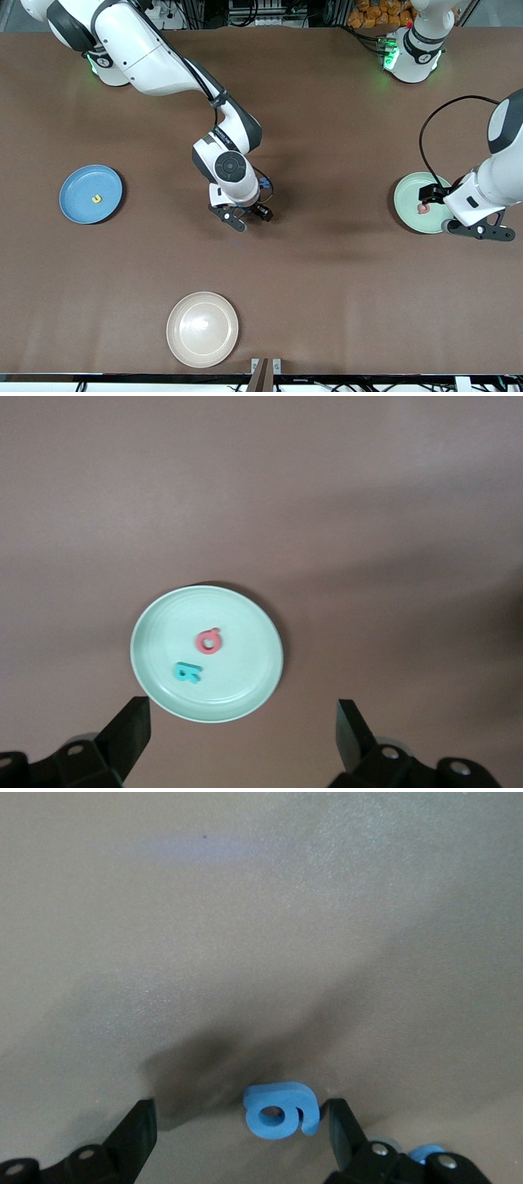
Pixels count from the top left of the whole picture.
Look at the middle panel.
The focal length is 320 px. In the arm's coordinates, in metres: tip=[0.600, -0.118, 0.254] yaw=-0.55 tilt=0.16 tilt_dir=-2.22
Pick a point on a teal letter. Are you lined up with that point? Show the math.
Teal letter: at (188, 673)
Spot straight below the gripper: (258, 594)
Gap right in the picture ≈ -0.100 m
Gap up in the picture ≈ -0.110 m
Picture right, in the arm's axes = (cos(yaw), sin(yaw)) = (cos(-0.55), sin(-0.55)) = (0.853, -0.523)
Picture up, in the arm's axes = (-sin(yaw), cos(yaw)) = (0.523, 0.853)
Move = gap right * picture right + gap up * picture up = -0.100 * (0.853, -0.523) + (-0.110) * (0.523, 0.853) = (-0.143, -0.042) m
Target = tip + move = (0.600, -0.118) + (-0.143, -0.042) = (0.457, -0.160) m
Distance to move = sqrt((-0.143)^2 + (-0.042)^2) = 0.149 m
Lined up (within 0.02 m)? 0.149 >= 0.02, so no
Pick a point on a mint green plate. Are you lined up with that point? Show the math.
Mint green plate: at (245, 682)
Spot straight below the gripper: (258, 594)
Gap right in the picture ≈ -0.022 m
Gap up in the picture ≈ -0.126 m
Picture right, in the arm's axes = (cos(yaw), sin(yaw)) = (cos(-0.55), sin(-0.55)) = (0.853, -0.523)
Picture up, in the arm's axes = (-sin(yaw), cos(yaw)) = (0.523, 0.853)
Move = gap right * picture right + gap up * picture up = -0.022 * (0.853, -0.523) + (-0.126) * (0.523, 0.853) = (-0.085, -0.096) m
Target = tip + move = (0.600, -0.118) + (-0.085, -0.096) = (0.515, -0.214) m
Distance to move = sqrt((-0.085)^2 + (-0.096)^2) = 0.128 m
Lined up (within 0.02 m)? 0.128 >= 0.02, so no
